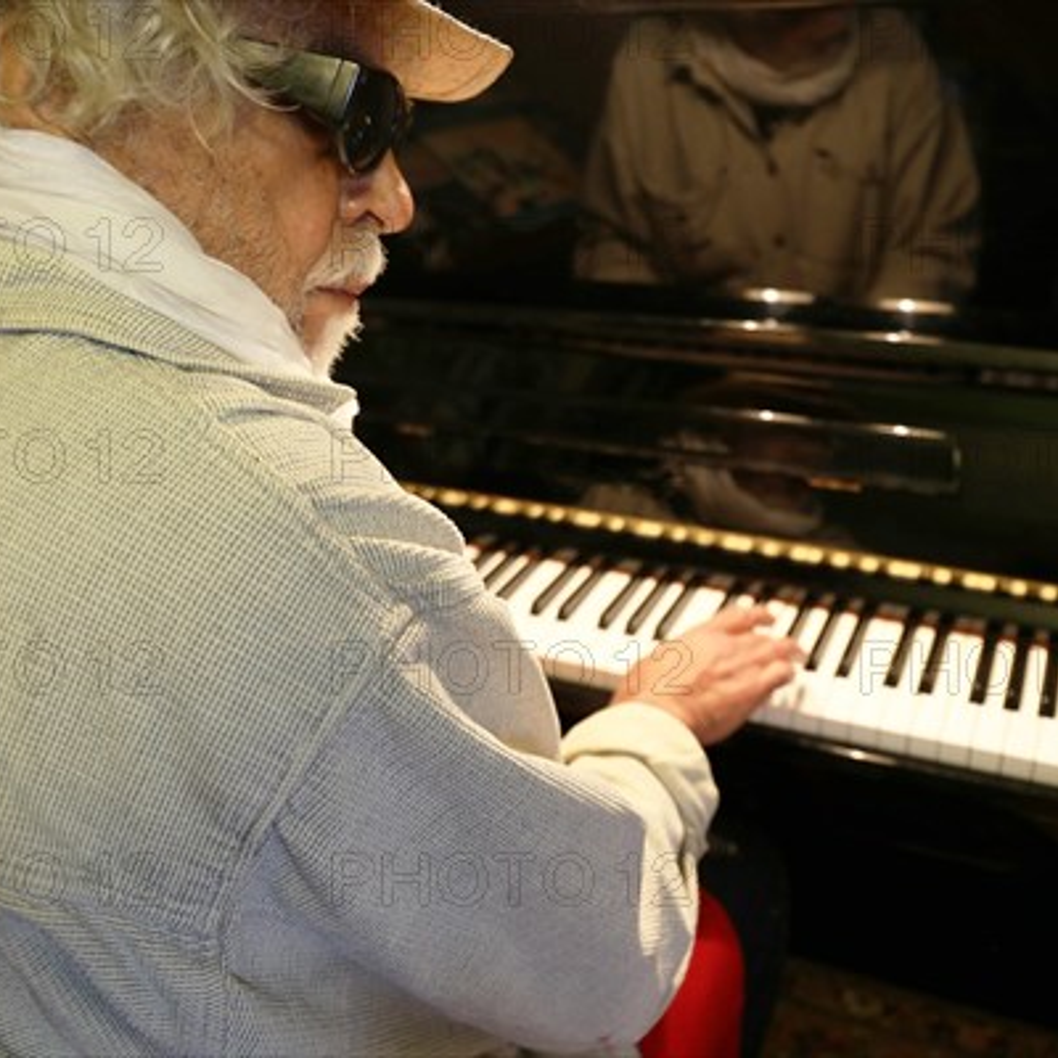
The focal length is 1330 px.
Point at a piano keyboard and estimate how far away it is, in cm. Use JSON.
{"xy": [969, 689], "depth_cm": 109.7}
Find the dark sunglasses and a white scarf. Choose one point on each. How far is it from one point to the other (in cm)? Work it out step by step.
Dark sunglasses: at (342, 101), depth: about 75.1 cm
White scarf: at (67, 226), depth: about 67.6 cm
Difference across the image: about 15.3 cm
Depth difference = 75.1 - 67.6 = 7.5 cm
Straight-line distance = sqrt(difference across the image^2 + depth difference^2) = sqrt(15.3^2 + 7.5^2) = 17.0 cm
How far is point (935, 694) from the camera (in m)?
1.097
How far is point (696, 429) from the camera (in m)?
1.252
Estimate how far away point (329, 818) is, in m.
0.669
